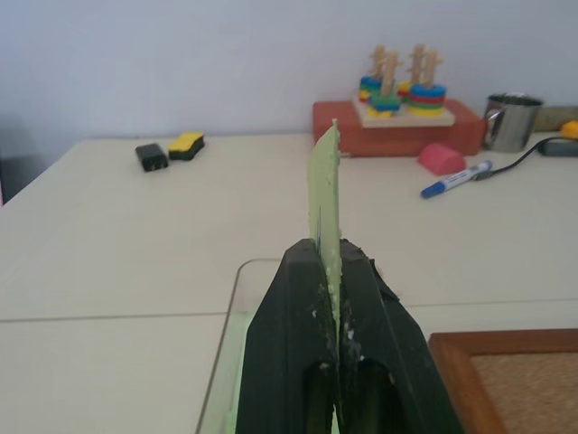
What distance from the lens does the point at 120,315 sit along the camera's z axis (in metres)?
0.297

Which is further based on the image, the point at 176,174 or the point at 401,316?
the point at 176,174

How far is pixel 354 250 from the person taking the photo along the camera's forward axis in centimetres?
7.9

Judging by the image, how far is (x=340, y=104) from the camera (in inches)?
22.95

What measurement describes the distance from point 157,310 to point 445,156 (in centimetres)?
40.0

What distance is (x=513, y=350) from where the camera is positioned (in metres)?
0.238

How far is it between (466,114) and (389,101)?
0.435 ft

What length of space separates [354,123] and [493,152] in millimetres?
231

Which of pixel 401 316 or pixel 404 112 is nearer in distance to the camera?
pixel 401 316

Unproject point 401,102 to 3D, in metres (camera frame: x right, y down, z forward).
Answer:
(0.167, -0.175, 0.527)

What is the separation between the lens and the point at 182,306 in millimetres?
302

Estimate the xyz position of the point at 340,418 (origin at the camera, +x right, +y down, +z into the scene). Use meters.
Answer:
(0.009, 0.034, 0.061)

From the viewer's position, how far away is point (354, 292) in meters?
0.067

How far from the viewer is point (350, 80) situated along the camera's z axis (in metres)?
0.594

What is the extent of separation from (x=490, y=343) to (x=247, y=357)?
241 mm

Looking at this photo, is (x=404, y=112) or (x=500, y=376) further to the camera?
(x=404, y=112)

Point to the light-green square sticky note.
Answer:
[325,194]

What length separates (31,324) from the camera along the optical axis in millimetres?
294
